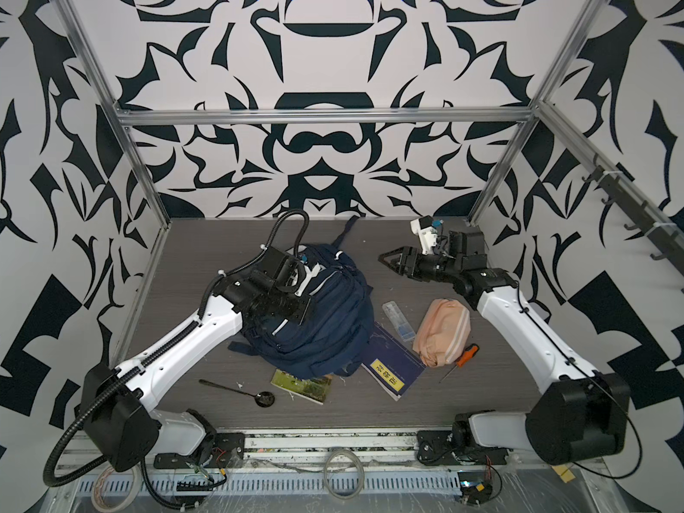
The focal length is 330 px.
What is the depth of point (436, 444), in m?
0.755
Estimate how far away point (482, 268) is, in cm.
64.1
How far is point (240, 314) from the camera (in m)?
0.521
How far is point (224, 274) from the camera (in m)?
0.587
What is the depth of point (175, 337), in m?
0.461
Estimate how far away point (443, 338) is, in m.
0.907
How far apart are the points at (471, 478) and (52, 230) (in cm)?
109.3
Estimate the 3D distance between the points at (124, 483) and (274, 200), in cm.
91.5
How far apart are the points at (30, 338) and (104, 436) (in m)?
0.399
